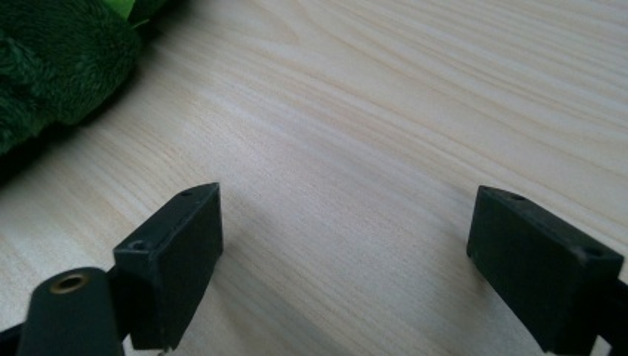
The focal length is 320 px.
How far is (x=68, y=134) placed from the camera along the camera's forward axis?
0.126 meters

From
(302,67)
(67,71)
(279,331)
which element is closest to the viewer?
(279,331)

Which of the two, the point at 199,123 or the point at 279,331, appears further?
the point at 199,123

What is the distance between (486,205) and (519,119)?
0.071 m

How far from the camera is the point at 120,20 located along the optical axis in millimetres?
126

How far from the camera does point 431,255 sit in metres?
0.104

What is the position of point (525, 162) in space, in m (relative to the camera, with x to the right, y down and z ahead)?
(0.080, -0.006, 0.120)

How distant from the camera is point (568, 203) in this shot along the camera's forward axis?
11.2cm

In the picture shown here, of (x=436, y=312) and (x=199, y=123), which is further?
(x=199, y=123)

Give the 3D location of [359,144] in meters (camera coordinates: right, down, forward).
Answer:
(0.018, -0.013, 0.124)

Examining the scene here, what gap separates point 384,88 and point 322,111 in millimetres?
30

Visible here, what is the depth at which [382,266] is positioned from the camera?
10.2 cm

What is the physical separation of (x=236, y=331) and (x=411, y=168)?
8.0 centimetres

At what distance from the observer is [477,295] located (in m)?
0.098

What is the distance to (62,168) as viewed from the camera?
11.8cm

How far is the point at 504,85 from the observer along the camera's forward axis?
13.9 cm

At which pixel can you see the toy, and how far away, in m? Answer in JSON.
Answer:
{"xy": [52, 67], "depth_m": 0.110}

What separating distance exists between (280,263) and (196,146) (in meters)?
0.056
